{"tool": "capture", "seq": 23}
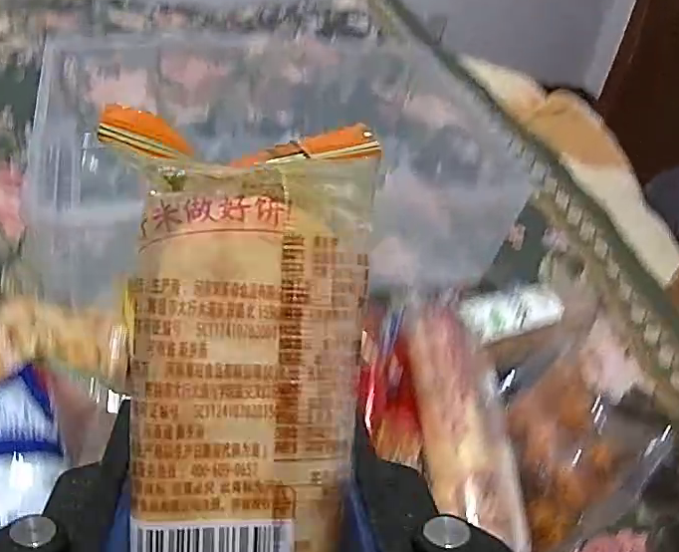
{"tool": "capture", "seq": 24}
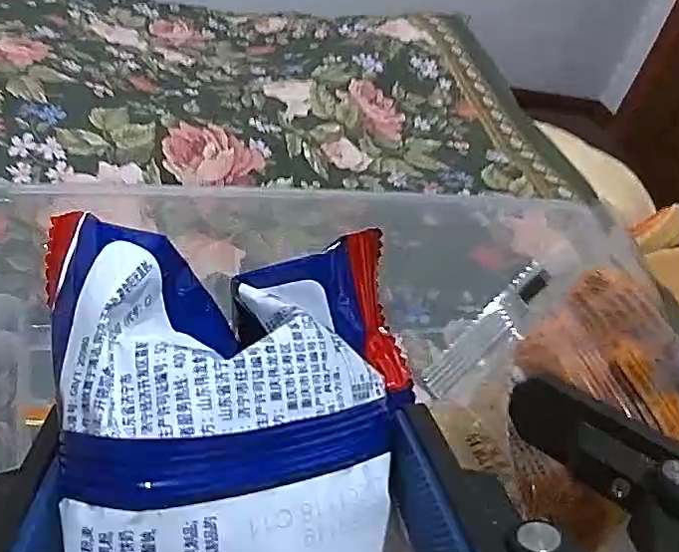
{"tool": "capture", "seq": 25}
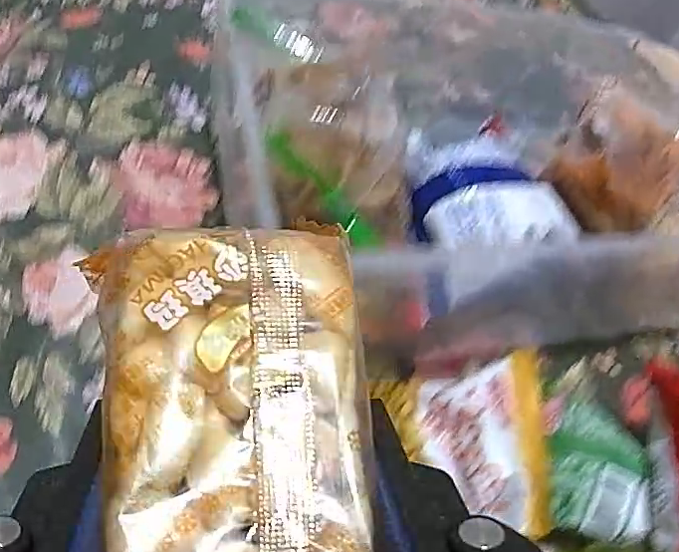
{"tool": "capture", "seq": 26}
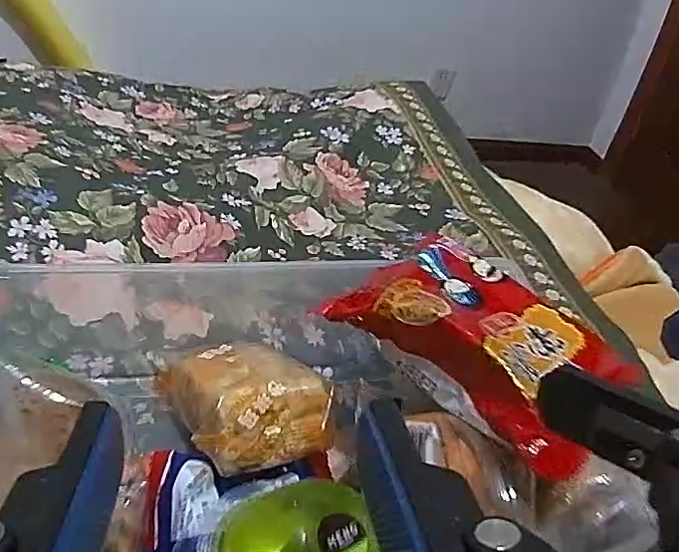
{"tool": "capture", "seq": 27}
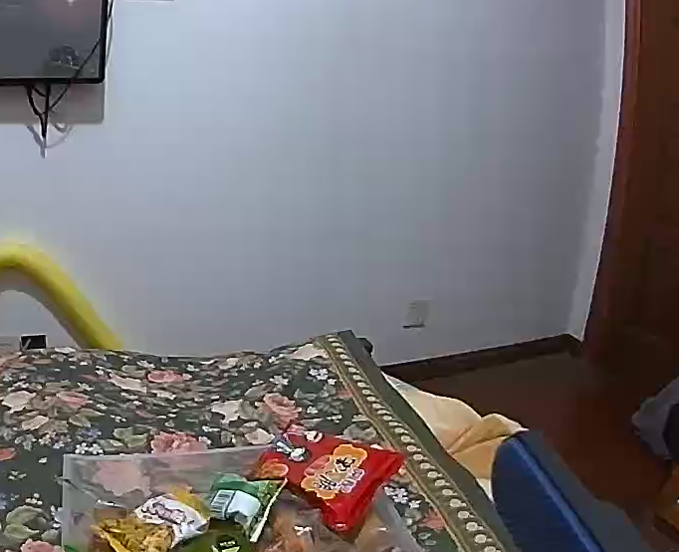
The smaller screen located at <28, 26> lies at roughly 119.2 cm from the camera.
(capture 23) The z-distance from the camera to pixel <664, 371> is 33.1 cm.
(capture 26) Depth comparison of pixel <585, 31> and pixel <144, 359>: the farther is pixel <585, 31>.
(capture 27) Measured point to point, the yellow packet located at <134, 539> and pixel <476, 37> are 187.0 cm apart.
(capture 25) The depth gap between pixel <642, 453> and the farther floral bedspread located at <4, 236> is 3.0 cm.
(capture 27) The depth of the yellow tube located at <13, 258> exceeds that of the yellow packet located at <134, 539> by 101.2 cm.
